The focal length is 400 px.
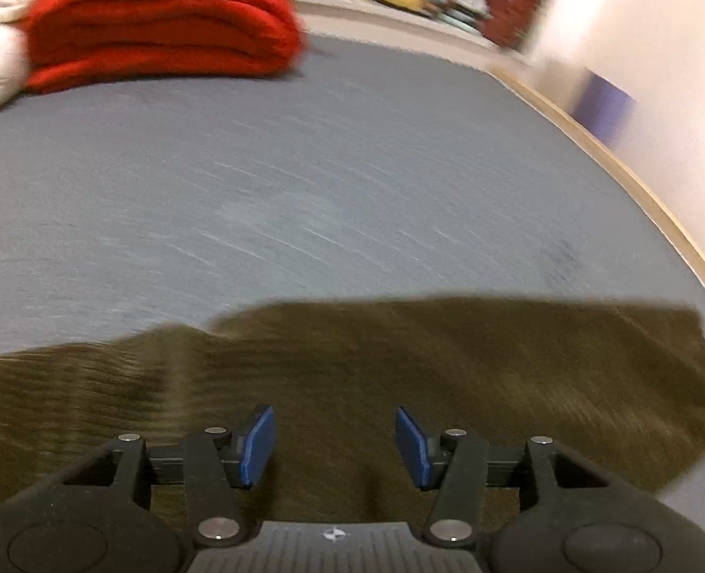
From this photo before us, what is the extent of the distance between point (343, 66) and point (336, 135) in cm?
44.9

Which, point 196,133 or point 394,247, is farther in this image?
point 196,133

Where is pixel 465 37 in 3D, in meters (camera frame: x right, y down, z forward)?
(0.422, -0.938, 1.207)

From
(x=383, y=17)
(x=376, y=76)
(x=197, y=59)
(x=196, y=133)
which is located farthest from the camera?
(x=383, y=17)

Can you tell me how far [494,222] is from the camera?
52.4cm

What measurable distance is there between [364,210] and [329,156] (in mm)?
131

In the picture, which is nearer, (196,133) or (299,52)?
(196,133)

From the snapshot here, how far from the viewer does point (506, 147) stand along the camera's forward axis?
0.76 m

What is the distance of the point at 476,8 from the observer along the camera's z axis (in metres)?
1.23

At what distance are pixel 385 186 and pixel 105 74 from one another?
612 mm

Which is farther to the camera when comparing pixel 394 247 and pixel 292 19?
pixel 292 19

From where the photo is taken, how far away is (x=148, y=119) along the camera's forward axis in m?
0.54

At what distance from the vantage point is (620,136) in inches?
46.47

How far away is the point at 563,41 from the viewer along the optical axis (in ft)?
4.05

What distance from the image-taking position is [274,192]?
454mm

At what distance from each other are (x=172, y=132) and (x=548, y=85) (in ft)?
4.97

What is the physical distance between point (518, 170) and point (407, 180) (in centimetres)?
28.9

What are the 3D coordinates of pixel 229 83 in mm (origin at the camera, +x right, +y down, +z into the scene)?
(-242, -414, 688)

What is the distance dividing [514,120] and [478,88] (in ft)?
0.75

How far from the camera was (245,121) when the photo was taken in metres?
0.58

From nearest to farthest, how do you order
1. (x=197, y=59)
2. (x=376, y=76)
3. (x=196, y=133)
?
(x=196, y=133) → (x=197, y=59) → (x=376, y=76)

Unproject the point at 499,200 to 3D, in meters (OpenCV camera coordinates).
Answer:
(0.230, -0.138, 0.577)

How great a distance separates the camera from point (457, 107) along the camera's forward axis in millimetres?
868
